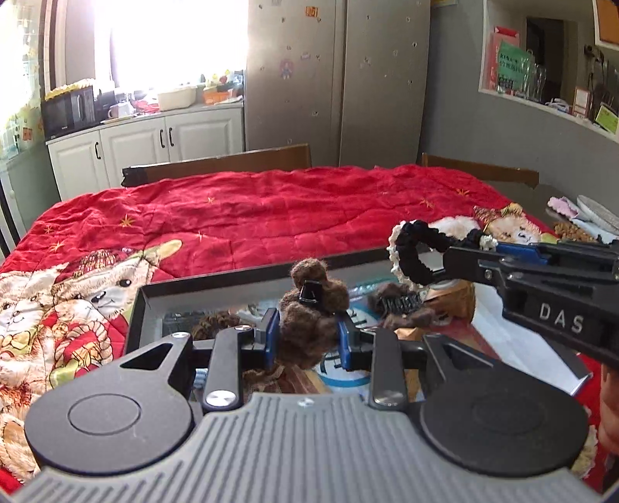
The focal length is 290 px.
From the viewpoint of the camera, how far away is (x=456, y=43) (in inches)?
40.20

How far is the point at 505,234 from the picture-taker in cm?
37.1

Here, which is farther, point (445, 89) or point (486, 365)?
point (445, 89)

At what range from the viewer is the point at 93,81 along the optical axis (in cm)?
125.6

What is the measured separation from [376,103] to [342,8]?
0.514 metres

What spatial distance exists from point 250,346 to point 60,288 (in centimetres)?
30.1

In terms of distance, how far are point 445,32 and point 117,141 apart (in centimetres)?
194.8

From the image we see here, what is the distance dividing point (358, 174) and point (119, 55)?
2.123 metres

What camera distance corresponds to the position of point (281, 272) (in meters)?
0.246

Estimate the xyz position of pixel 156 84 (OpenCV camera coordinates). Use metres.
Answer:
(-1.042, -1.121, 1.582)

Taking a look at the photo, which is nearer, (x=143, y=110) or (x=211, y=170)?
(x=211, y=170)

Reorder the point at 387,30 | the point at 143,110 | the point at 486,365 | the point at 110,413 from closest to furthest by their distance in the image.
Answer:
the point at 110,413, the point at 486,365, the point at 387,30, the point at 143,110

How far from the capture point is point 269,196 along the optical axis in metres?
0.438

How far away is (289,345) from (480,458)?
0.107 metres

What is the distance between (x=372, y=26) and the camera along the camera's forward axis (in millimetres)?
1045

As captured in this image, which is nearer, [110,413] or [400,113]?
[110,413]

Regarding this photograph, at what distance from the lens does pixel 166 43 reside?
4.869ft

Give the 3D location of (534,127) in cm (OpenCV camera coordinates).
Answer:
(86.2, -44.5, 76.1)

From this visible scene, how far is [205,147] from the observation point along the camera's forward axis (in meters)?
1.549

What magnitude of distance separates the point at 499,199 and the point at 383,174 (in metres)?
0.246

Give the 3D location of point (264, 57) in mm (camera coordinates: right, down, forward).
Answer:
(-184, -822, 1058)

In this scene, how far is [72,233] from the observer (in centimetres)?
33.9

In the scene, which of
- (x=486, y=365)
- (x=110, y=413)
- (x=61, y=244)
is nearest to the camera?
(x=110, y=413)
